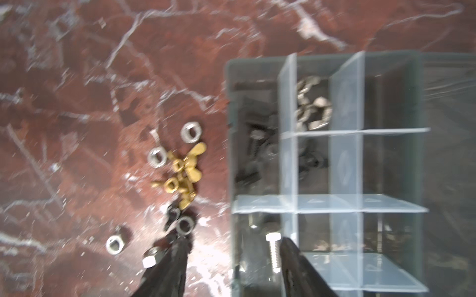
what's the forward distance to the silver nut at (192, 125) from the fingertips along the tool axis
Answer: Still 5.8 inches.
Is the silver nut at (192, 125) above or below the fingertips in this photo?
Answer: The silver nut at (192, 125) appears above the fingertips in the photo.
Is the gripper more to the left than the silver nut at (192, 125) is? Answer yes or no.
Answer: No.
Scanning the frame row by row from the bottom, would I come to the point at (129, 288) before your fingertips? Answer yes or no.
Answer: Yes.
